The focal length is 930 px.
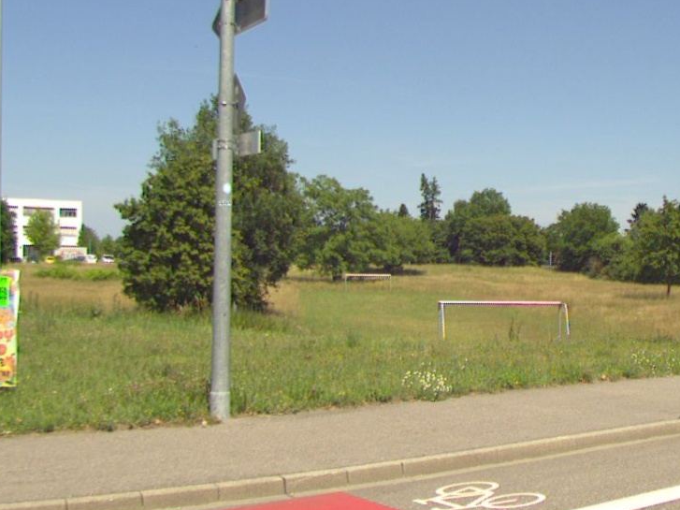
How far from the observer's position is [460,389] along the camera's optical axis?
10.6 meters

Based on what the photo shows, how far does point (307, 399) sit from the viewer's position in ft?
31.4

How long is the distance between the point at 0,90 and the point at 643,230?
71.9m

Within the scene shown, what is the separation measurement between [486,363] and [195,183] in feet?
120

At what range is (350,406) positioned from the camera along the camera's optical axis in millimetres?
9546

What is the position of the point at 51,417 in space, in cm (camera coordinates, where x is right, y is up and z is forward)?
(-246, -135, 825)

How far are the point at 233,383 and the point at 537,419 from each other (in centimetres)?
358

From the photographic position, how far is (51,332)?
18.6 meters

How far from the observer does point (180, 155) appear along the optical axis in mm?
57288

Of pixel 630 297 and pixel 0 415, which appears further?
pixel 630 297

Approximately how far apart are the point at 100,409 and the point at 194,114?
50432 mm

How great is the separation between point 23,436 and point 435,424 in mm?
3576

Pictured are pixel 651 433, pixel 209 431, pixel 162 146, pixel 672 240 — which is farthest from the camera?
pixel 672 240

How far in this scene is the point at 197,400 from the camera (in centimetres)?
906

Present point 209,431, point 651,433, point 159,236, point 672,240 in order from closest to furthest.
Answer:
point 209,431
point 651,433
point 159,236
point 672,240

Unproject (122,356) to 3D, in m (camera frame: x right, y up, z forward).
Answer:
(-3.49, -1.58, 15.37)

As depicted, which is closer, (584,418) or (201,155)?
(584,418)

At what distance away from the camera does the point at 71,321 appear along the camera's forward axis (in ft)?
69.3

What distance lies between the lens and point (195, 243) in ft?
154

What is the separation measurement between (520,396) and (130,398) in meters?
4.30

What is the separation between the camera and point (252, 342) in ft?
57.9

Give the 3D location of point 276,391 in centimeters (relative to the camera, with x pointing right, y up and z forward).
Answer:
(-64, -137, 975)

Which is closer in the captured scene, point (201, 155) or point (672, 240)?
point (201, 155)
